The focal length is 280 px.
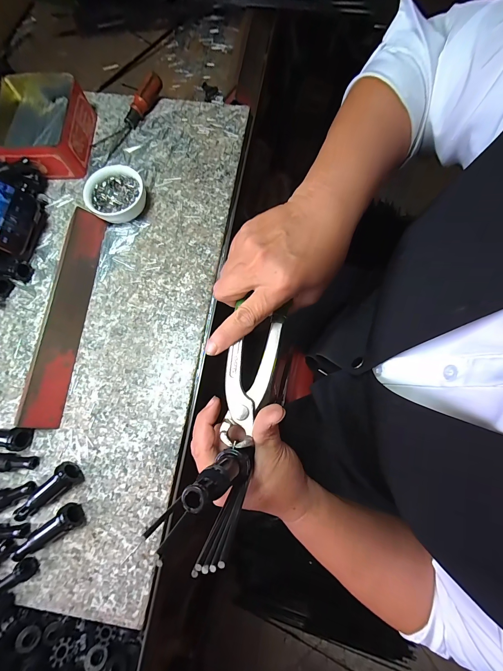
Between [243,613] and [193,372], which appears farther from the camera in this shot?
[243,613]

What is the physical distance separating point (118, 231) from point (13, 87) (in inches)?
10.18

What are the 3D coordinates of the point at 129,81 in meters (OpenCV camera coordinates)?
(-0.202, -0.418, 0.507)

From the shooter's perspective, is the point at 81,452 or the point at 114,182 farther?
the point at 114,182

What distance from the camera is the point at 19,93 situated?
42.8cm

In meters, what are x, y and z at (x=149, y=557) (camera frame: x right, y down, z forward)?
(-0.099, 0.217, 0.266)

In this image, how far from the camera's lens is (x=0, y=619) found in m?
0.253

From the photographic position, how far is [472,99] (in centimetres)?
21.5

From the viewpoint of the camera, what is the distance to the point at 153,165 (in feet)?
1.358

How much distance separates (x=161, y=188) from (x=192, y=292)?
6.34 inches

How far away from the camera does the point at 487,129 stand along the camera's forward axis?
0.206 metres

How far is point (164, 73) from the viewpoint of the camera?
0.506 meters

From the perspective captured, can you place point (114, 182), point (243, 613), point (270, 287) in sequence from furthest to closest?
1. point (243, 613)
2. point (114, 182)
3. point (270, 287)

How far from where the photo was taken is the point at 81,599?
259 mm

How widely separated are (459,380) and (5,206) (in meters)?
0.491

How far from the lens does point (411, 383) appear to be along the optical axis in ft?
0.749

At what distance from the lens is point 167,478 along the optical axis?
0.286 meters

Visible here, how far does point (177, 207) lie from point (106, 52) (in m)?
0.386

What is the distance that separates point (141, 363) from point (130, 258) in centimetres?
13.8

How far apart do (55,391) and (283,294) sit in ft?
0.896

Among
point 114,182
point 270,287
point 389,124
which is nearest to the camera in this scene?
point 270,287

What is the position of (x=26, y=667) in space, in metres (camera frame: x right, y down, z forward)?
(-0.197, 0.292, 0.237)

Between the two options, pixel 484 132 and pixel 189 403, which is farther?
pixel 189 403
